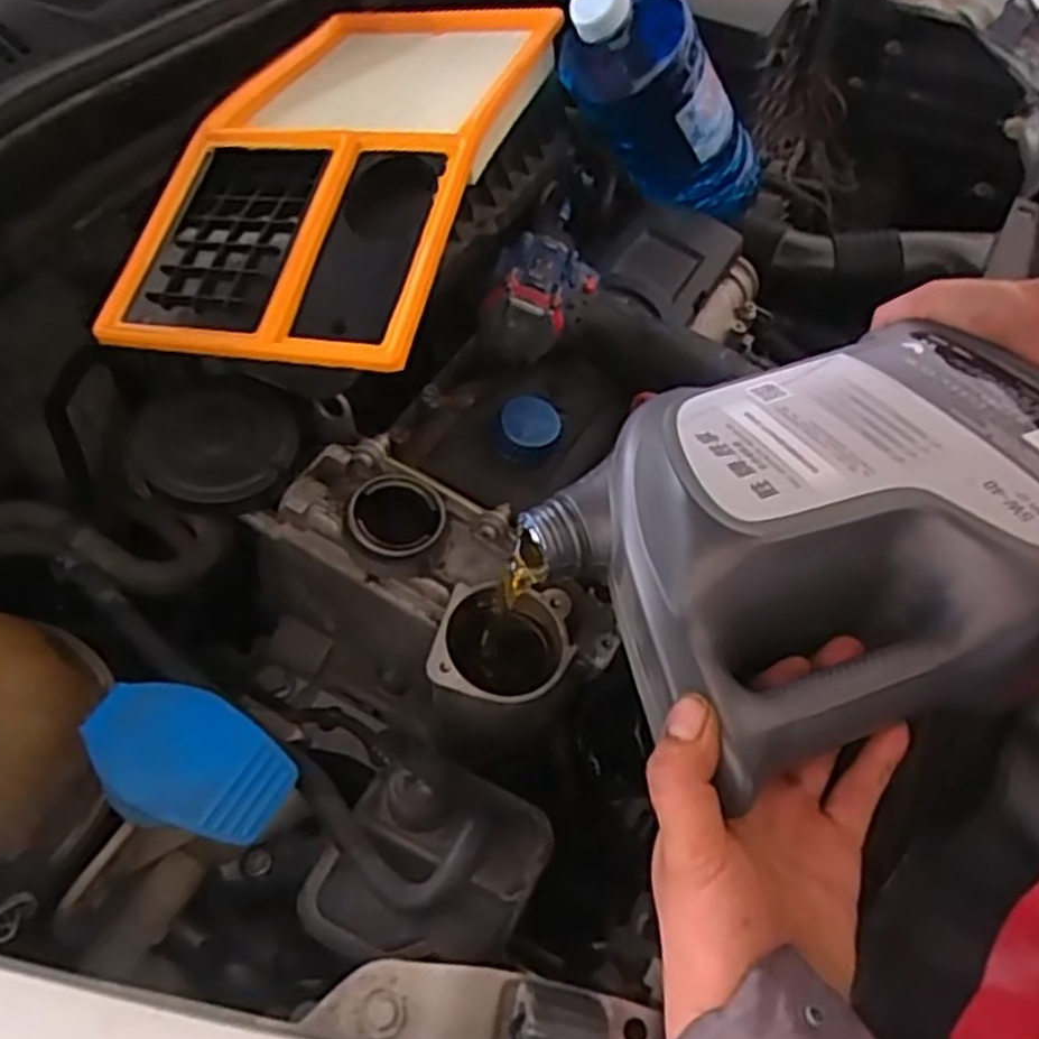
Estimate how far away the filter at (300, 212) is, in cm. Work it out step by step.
Edge pixels: (96, 338), (562, 13)
Physical span ≈ 36.6 cm
Span in the image = √((562 − 96)² + (338 − 13)²) = 568 px
Focal length ≈ 870 px
Distance = focal length × physical span ÷ span in the image = 870 × 36.6 ÷ 568 = 56.1 cm
